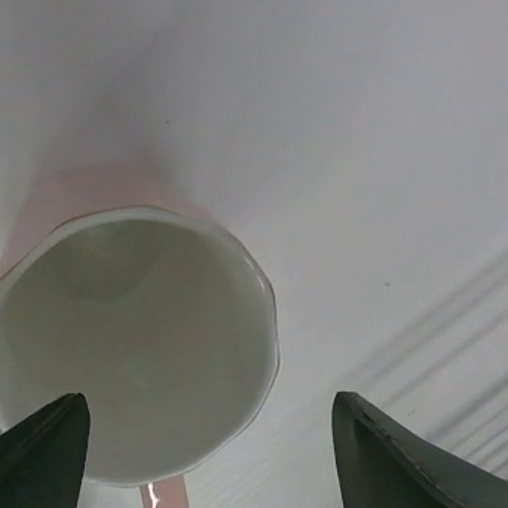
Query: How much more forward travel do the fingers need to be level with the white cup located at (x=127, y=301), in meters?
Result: 0.095
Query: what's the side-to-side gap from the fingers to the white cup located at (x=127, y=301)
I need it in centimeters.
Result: left: 3.5
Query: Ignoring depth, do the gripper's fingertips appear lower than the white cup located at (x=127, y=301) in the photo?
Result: yes
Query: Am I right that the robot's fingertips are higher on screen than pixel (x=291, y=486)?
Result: yes
